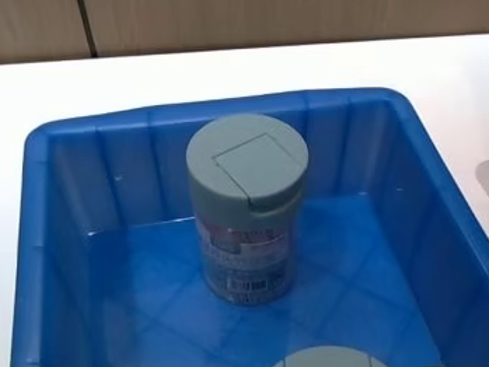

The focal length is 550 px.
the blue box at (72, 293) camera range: 23 cm
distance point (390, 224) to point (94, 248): 15 cm
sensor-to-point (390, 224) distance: 28 cm
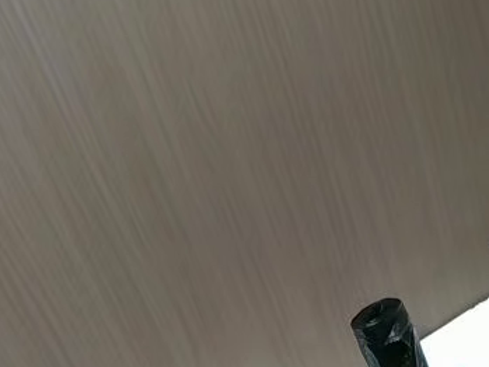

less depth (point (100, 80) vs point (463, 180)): point (100, 80)
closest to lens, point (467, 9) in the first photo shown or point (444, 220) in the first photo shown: point (444, 220) in the first photo shown
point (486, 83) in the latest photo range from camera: 63 cm
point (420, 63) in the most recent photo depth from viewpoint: 60 cm
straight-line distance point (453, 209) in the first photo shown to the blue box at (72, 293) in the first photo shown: 16 cm
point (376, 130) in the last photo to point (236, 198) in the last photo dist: 17 cm
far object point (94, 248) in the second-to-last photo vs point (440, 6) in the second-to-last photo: point (440, 6) in the second-to-last photo
